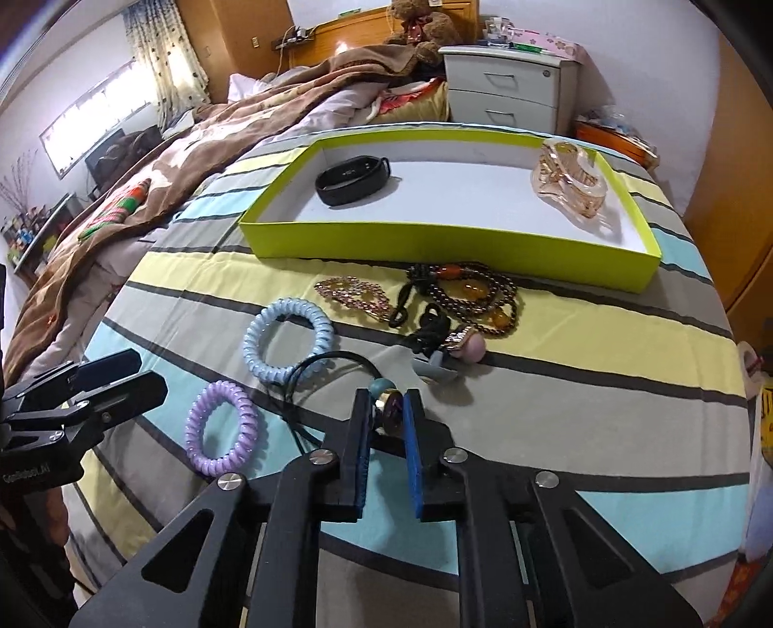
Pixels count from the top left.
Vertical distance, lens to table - 129 millimeters
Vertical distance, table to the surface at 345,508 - 53 millimeters
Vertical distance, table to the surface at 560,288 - 0 millimeters
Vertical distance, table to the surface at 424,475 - 45 millimeters
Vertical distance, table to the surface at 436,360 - 16 millimeters
